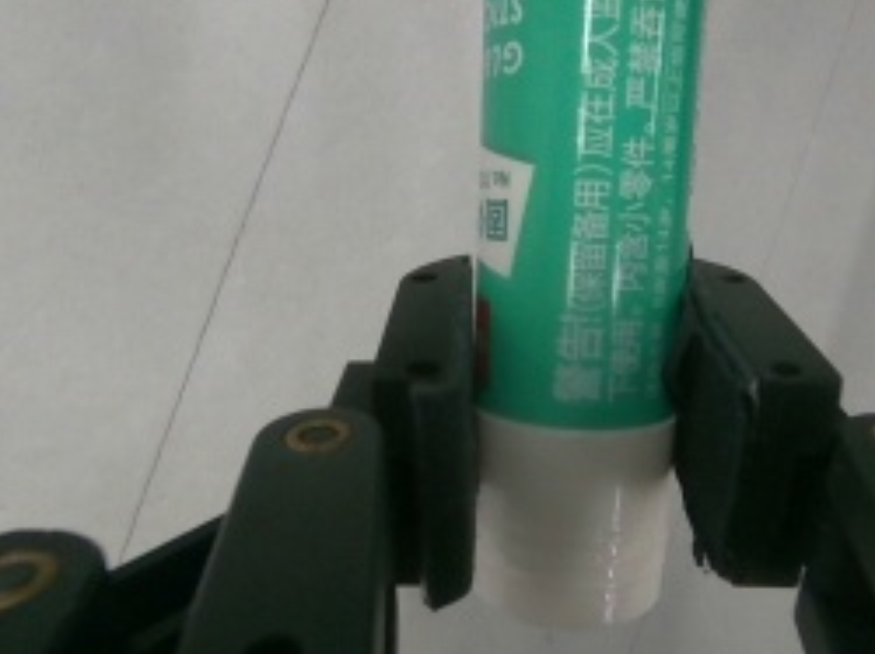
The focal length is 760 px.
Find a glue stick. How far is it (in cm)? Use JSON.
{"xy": [593, 36], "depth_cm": 6.9}
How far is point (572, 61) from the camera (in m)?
0.070
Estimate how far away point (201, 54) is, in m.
0.132
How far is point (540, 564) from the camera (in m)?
0.085
